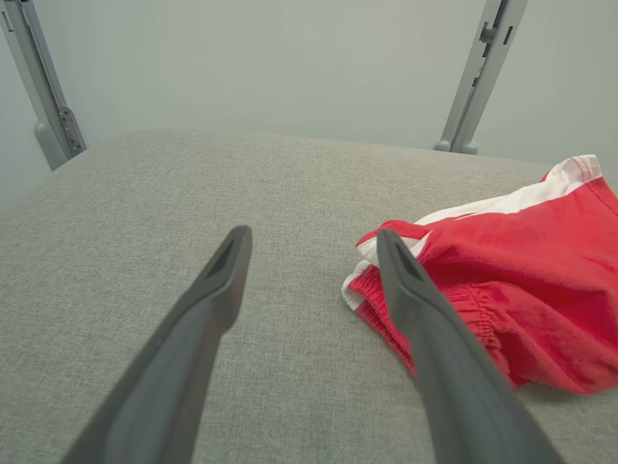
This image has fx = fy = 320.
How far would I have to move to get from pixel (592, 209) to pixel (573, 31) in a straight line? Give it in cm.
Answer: 58.6 cm or so.
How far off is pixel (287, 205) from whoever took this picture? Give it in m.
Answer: It's about 0.294 m away.
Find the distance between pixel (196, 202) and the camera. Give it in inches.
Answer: 11.5 in or so.
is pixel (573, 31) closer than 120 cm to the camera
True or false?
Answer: true
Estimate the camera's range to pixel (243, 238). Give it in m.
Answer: Roughly 0.097 m from the viewpoint.
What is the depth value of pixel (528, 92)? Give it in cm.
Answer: Depth: 69.7 cm.
